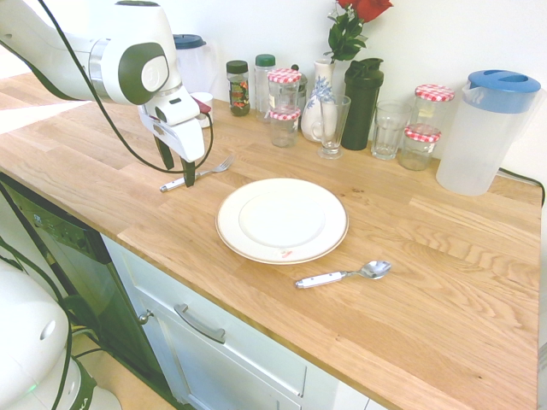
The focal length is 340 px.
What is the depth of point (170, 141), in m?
0.658
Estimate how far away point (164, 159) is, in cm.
76.2
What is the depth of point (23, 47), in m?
0.437
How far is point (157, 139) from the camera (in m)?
0.733
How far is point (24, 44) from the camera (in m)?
0.434
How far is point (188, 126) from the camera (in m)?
0.605
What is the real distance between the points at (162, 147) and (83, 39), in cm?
27.8
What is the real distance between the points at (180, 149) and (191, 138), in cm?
4.0
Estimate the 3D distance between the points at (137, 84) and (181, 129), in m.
0.124
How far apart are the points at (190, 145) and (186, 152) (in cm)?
1.4
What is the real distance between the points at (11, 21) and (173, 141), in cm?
28.8
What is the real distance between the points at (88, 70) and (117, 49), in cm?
5.3
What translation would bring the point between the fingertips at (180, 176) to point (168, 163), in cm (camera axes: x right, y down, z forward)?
-3.0, -3.0, 0.9
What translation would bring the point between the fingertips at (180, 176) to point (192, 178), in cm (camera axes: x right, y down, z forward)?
3.7, 0.9, -4.0
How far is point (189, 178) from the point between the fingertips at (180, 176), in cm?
5.8
